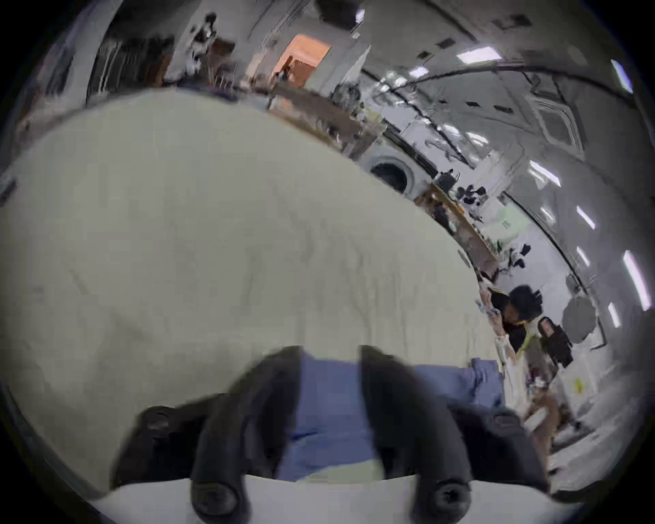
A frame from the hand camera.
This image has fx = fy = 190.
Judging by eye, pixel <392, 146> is 121 cm from the camera.
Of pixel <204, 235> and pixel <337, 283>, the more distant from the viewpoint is pixel <337, 283>.
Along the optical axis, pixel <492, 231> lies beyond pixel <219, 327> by 386 cm.
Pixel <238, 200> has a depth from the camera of 23 cm.
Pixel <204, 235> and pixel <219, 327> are 10 cm apart.
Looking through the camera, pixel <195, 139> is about 24 cm away.
